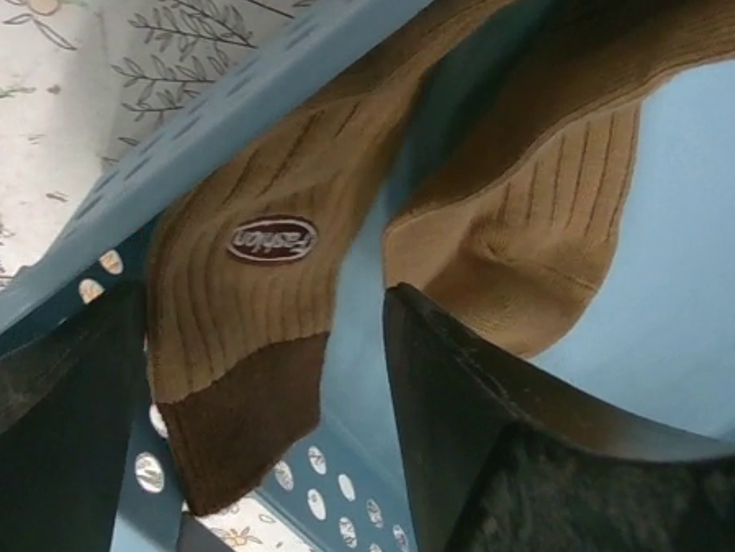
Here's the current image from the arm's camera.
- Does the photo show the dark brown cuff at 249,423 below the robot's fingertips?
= yes
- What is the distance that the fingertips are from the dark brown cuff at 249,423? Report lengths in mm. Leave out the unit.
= 30
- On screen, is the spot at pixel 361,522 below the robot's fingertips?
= yes
